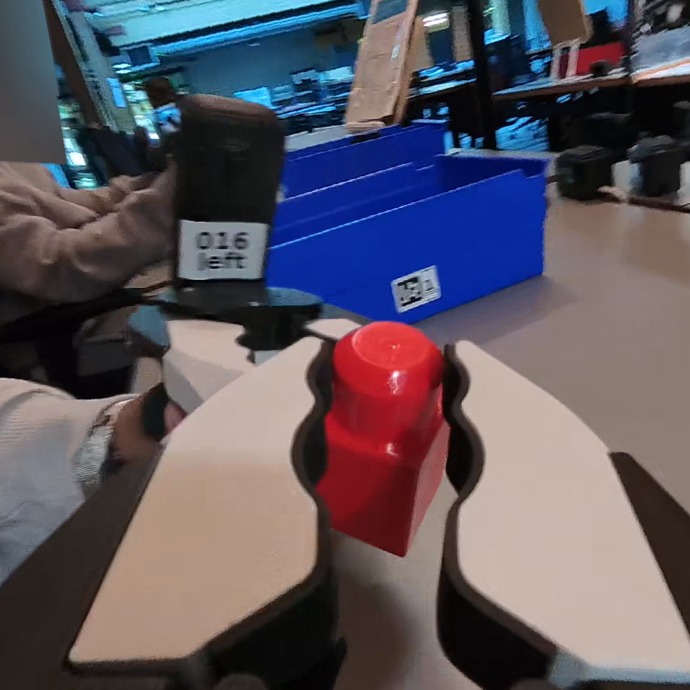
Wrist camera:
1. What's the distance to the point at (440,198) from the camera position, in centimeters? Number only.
46.5
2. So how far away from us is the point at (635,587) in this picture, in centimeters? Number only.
6.8
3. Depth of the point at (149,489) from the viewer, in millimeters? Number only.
87
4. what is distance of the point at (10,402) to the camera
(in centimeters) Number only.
31.3
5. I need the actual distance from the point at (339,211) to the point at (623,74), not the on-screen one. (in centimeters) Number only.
213.2
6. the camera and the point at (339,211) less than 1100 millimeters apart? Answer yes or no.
Yes
